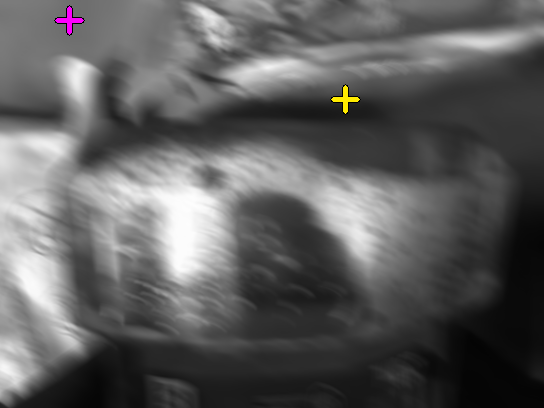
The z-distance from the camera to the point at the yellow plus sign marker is 11.3 cm.
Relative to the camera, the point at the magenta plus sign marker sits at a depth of 11.3 cm.
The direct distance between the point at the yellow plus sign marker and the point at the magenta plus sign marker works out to 8.8 cm.
